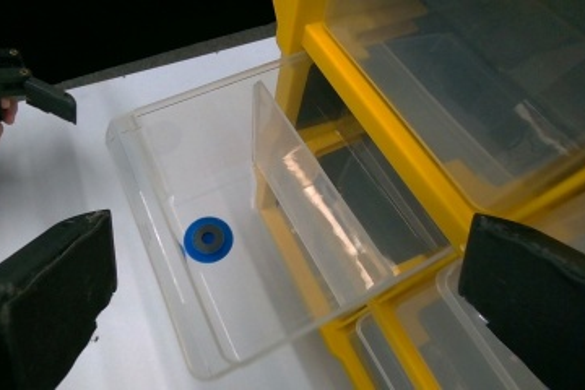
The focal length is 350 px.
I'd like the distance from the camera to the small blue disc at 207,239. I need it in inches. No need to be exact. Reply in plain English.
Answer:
Relative to the camera, the small blue disc at 207,239 sits at a depth of 8 in.
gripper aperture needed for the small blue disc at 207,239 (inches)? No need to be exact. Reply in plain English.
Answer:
The width of the small blue disc at 207,239 is 1 in.
